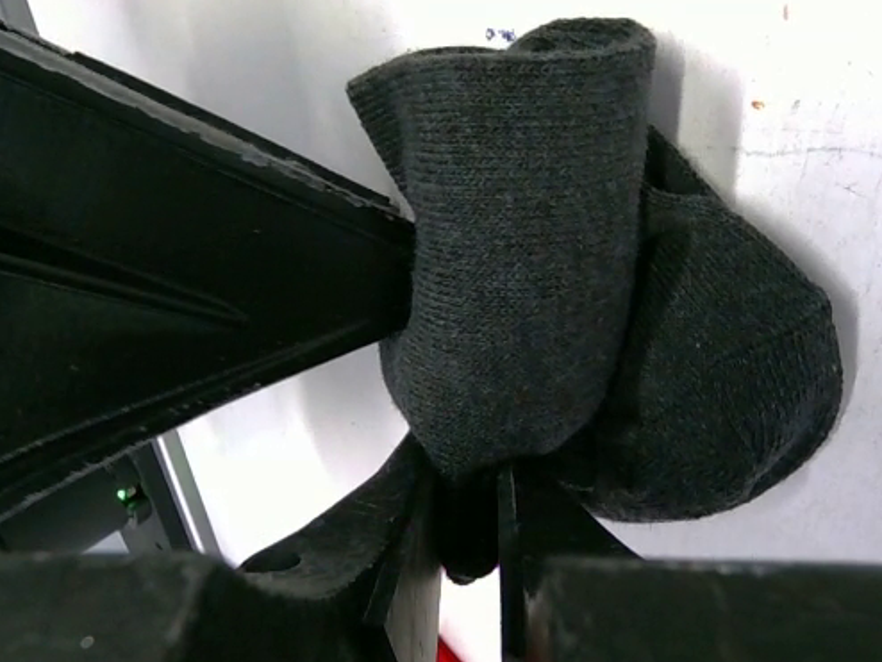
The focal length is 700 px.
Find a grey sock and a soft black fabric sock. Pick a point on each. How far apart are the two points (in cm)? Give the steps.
Grey sock: pixel (511, 148), depth ≈ 9.7 cm
Soft black fabric sock: pixel (725, 391), depth ≈ 11.2 cm
Difference in the image plane ≈ 4.9 cm
Depth difference = 11.2 − 9.7 = 1.5 cm
Straight-line distance = √(difference in the image plane² + depth difference²) = √(4.9² + 1.5²) = 5.1 cm
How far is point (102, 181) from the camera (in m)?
0.086
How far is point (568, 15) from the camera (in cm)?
11.1
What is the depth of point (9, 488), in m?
0.096
